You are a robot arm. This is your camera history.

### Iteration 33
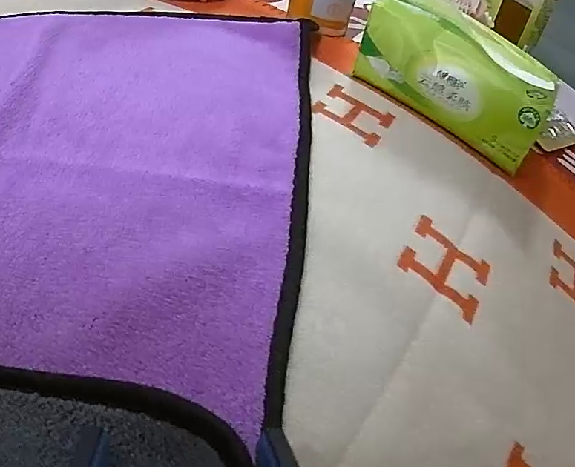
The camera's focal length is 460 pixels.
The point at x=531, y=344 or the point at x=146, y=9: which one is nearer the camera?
point at x=531, y=344
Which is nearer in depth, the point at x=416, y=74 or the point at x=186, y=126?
point at x=186, y=126
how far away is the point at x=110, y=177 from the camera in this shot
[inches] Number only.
7.7

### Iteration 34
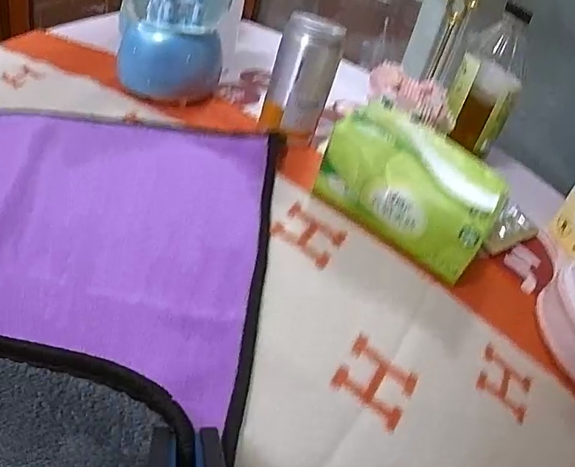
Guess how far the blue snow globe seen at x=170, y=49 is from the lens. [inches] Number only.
14.7
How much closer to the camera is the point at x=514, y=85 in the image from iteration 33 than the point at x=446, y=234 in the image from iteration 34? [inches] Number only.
2.2
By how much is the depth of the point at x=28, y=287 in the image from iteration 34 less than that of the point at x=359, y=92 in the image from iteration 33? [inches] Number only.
3.2
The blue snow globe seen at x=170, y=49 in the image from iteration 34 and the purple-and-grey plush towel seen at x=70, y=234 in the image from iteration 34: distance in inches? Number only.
8.1
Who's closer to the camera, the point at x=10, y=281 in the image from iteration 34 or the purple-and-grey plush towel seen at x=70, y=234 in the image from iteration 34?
point at x=10, y=281 in the image from iteration 34
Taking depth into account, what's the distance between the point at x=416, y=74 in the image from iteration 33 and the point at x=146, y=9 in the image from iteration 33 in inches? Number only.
8.7
